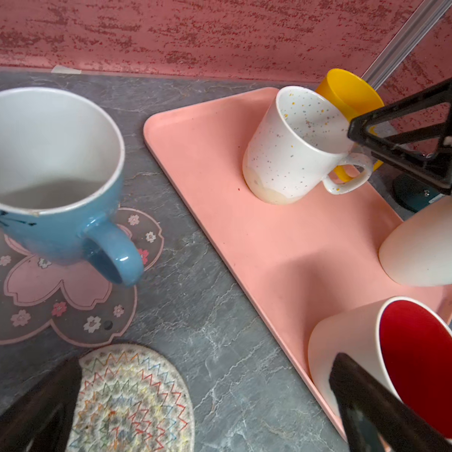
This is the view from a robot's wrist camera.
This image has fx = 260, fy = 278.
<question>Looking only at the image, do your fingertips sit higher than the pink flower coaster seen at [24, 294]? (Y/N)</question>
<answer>N</answer>
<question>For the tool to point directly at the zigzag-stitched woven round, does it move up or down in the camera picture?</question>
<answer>down</answer>
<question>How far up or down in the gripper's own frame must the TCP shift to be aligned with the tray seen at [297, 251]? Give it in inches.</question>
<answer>2.7 in down</answer>
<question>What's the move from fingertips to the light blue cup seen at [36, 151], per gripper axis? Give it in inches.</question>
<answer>4.4 in left, then 2.0 in up, then 4.5 in forward</answer>
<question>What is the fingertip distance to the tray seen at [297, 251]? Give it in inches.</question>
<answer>8.8 in</answer>
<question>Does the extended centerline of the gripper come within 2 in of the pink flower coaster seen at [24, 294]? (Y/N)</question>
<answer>N</answer>
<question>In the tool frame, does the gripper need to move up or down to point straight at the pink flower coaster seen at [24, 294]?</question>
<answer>down</answer>
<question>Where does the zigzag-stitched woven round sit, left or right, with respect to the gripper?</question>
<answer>left</answer>
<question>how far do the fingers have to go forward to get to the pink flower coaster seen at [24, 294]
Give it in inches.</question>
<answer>3.5 in</answer>
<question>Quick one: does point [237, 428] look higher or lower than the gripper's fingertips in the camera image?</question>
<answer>lower</answer>
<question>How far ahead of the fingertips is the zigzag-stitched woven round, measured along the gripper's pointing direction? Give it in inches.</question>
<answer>1.7 in</answer>
